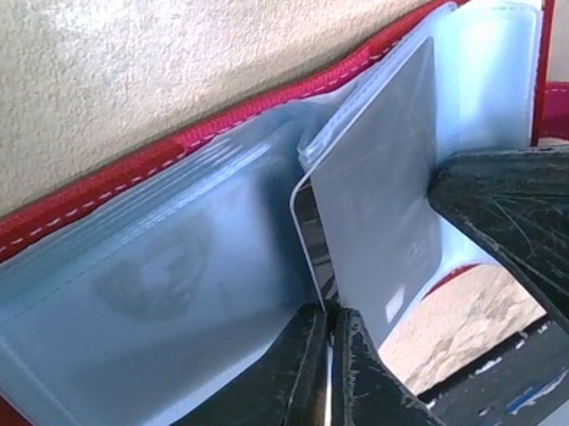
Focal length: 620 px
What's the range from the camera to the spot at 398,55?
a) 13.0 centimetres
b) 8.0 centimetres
a)
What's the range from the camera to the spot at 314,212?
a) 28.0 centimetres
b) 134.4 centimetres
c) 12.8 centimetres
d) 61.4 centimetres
c)
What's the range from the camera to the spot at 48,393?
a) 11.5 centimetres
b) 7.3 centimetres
a)
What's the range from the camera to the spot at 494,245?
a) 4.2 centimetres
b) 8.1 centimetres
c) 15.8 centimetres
c)
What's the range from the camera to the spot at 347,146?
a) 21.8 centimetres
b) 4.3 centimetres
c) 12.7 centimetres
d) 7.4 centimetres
c)
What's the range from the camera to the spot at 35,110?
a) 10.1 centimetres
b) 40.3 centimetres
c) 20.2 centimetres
a)
